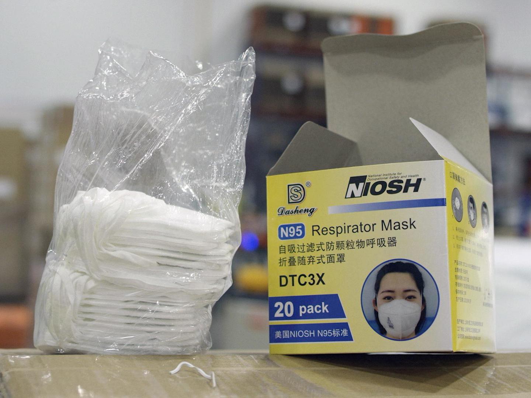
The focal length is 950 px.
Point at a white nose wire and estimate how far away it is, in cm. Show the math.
Position in the image: (198, 370)
Opposite edges: (177, 365), (215, 378)
Size in the image = sqrt((215 - 177)^2 + (378 - 365)^2) = 40 px
Actual size ≈ 2.9 cm
Depth = focal length * actual size / size in the image = 950 * 2.9 / 40 = 68.9 cm
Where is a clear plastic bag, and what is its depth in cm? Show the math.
Position in the image: (146, 207)
Opposite edges: (108, 352), (180, 72)
Size in the image = sqrt((180 - 108)^2 + (352 - 72)^2) = 289 px
Actual size ≈ 23.2 cm
Depth = focal length * actual size / size in the image = 950 * 23.2 / 289 = 76.3 cm
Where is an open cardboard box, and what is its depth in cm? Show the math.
Position in the image: (387, 203)
Opposite edges: (360, 352), (423, 31)
Size in the image = sqrt((423 - 360)^2 + (352 - 31)^2) = 327 px
Actual size ≈ 27.1 cm
Depth = focal length * actual size / size in the image = 950 * 27.1 / 327 = 78.7 cm
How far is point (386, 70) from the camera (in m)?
0.912
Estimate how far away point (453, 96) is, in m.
0.881
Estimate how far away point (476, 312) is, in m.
0.775
